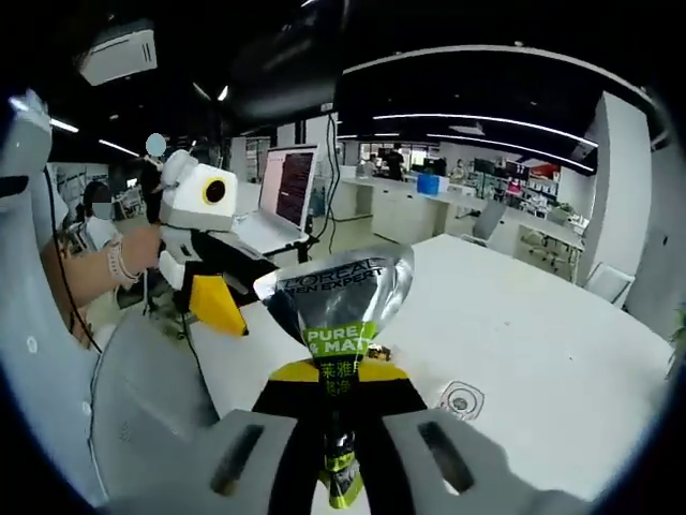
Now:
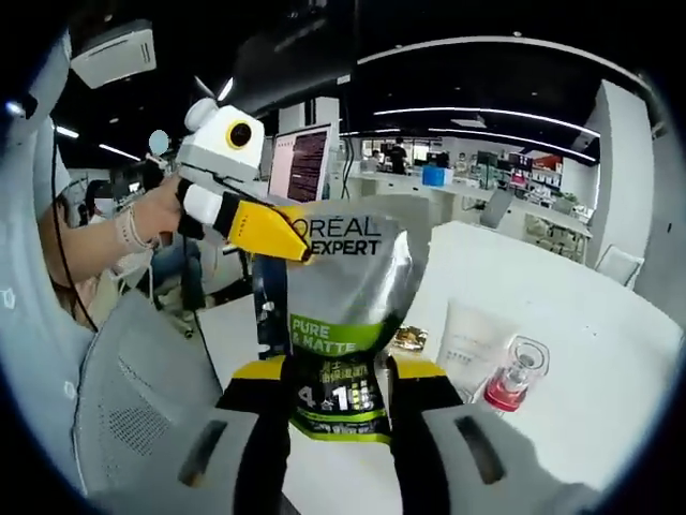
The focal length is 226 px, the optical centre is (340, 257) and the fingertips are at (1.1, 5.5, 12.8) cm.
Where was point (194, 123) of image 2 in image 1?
[172, 177]
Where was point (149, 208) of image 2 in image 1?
[135, 248]
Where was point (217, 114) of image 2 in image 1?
[193, 171]
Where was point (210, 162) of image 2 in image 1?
[188, 220]
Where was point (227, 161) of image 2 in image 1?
[204, 216]
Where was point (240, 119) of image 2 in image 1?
[215, 176]
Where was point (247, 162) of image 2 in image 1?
[222, 213]
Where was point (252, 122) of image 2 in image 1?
[226, 178]
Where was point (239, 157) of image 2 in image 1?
[215, 210]
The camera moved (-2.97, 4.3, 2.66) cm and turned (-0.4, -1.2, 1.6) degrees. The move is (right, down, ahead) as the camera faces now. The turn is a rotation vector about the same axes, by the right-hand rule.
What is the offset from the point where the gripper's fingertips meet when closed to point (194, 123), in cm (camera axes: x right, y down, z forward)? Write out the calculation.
In image 1: (172, 177)
Lens distortion: too large to triangulate
Depth by eye: about 14.8 cm
Right of the camera: about -13.4 cm
Down from the camera: about -12.2 cm
From the fingertips = (right, down, depth) - fingertips = (-13.4, -12.2, 14.8) - (1.1, 5.5, 12.8) = (-14.5, -17.7, 2.0) cm
Between the fingers? no
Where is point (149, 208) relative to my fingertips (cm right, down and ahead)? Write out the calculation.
In image 1: (135, 248)
Lens distortion: too large to triangulate
Depth by eye: about 17.0 cm
Right of the camera: about -20.1 cm
Down from the camera: about -5.1 cm
From the fingertips = (right, down, depth) - fingertips = (-20.1, -5.1, 17.0) - (1.1, 5.5, 12.8) = (-21.2, -10.6, 4.2) cm
Between the fingers? no
